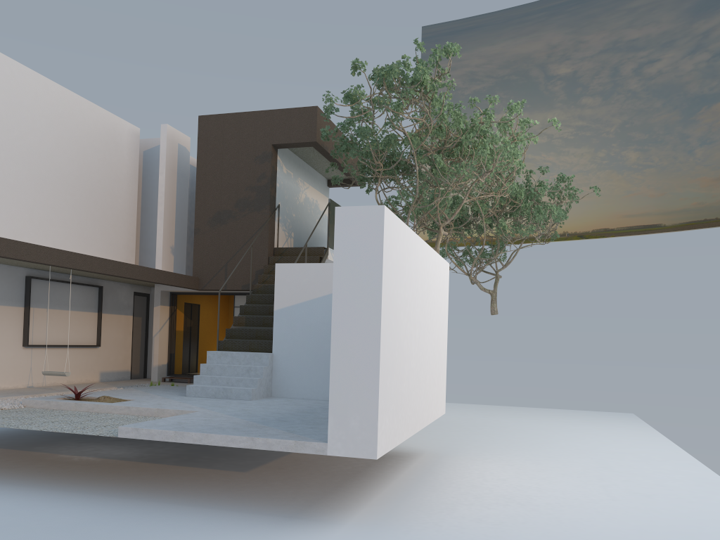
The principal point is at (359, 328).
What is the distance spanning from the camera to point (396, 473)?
8196 millimetres

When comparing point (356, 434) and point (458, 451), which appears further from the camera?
point (458, 451)

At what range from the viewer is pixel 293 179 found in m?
14.0

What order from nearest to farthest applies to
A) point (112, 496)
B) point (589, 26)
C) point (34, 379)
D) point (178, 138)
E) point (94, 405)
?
point (112, 496) → point (94, 405) → point (34, 379) → point (178, 138) → point (589, 26)

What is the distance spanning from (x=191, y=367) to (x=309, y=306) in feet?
20.0

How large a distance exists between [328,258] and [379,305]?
7.37 meters

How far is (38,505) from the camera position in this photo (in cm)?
614

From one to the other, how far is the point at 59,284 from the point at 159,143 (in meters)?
4.74

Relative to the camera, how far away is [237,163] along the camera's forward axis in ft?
43.0

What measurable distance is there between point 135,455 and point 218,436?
10.8ft

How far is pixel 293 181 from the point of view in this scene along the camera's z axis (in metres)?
14.1

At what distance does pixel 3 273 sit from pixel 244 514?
7.50 metres

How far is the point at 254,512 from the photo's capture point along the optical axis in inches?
241

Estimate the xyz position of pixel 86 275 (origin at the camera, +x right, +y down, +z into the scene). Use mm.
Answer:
(-5433, -1062, 12347)

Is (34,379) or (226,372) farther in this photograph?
(34,379)

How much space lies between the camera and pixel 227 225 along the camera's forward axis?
13122 mm

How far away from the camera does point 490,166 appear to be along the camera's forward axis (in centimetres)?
1098

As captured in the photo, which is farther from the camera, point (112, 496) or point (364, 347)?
point (112, 496)

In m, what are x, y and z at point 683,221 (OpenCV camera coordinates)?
(10.07, -3.35, 19.34)

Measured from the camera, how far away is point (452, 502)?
678 cm

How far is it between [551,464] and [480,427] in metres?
3.97

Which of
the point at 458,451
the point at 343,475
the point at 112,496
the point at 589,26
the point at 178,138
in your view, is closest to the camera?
the point at 112,496

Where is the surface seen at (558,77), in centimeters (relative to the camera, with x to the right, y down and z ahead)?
(708, -895, 2214)
